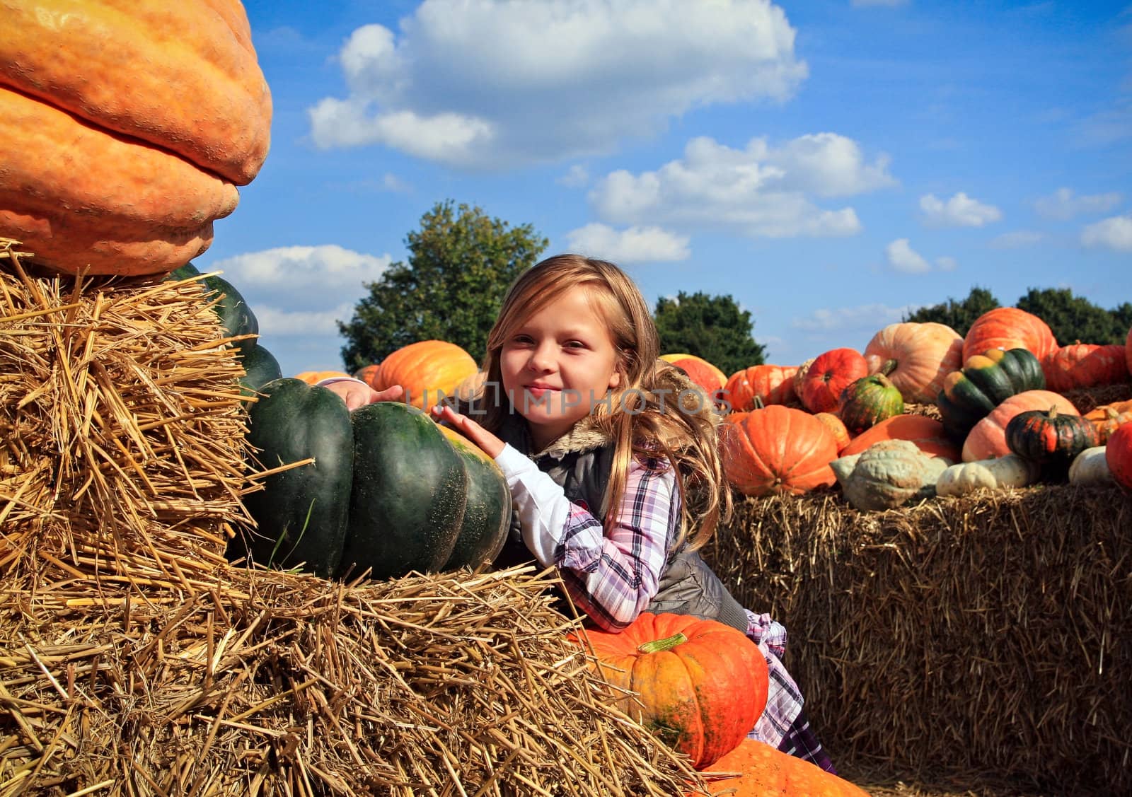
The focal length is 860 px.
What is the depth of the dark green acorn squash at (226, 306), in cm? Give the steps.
Endpoints: (178, 268), (255, 345)
Actual size ≈ 25.0 cm
Size in the image = √((255 − 178)² + (345 − 268)²) = 109 px
Depth = focal length × actual size ÷ size in the image = 860 × 25.0 ÷ 109 = 197.2 cm
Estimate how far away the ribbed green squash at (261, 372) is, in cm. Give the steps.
Endpoints: (255, 344), (255, 392)
Actual size ≈ 10.3 cm
Size in the image = 392 − 344 = 48 px
Depth = focal length × actual size ÷ size in the image = 860 × 10.3 ÷ 48 = 184.5 cm
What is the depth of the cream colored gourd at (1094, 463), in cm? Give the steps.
Endpoints: (1068, 477), (1112, 477)
Actual size ≈ 22.3 cm
Size in the image = 1112 − 1068 = 44 px
Depth = focal length × actual size ÷ size in the image = 860 × 22.3 ÷ 44 = 435.9 cm
